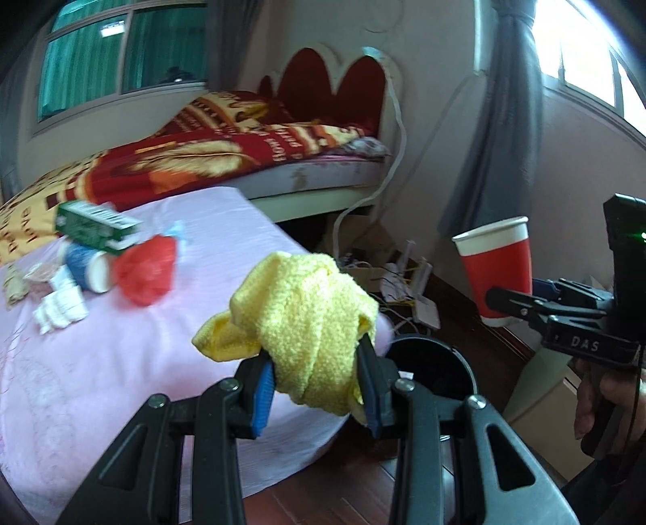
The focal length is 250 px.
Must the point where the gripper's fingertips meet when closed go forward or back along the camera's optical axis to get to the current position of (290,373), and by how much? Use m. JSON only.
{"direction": "back", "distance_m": 0.038}

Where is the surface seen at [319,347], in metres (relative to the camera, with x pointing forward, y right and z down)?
(0.092, 0.002, 0.027)

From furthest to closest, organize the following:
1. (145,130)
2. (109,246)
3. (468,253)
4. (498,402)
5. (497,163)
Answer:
(145,130) > (498,402) > (497,163) > (109,246) > (468,253)

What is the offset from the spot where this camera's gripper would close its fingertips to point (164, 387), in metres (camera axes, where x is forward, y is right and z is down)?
(0.026, -0.121, 0.055)

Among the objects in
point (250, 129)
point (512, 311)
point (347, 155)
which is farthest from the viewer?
point (250, 129)

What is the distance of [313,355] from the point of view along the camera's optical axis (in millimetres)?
90

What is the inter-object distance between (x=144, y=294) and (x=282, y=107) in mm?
1524

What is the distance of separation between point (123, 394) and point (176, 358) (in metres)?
0.06

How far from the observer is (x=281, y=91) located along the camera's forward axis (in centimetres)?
134.3

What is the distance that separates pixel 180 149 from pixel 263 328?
0.68 m

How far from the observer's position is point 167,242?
0.23m

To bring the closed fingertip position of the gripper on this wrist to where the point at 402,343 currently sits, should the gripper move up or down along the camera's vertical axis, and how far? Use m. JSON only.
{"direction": "down", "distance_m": 0.107}

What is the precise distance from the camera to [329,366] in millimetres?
91

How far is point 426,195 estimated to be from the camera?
901 mm

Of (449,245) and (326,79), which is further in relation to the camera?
(326,79)

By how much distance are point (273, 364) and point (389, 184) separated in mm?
1092

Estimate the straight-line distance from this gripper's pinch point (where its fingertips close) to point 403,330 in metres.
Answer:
0.76

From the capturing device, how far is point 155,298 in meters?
0.23

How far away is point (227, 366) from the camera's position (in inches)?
7.22

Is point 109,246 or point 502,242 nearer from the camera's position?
point 502,242

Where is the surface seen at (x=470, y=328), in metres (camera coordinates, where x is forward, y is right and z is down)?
(0.838, 0.620, 0.212)

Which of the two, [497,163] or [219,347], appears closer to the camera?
[219,347]

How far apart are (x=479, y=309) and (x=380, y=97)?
1.02 meters

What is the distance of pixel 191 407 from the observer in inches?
2.57

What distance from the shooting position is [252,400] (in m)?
0.07

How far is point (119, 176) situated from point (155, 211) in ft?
0.58

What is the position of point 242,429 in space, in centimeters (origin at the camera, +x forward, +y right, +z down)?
(6.2, -2.2, 4.6)
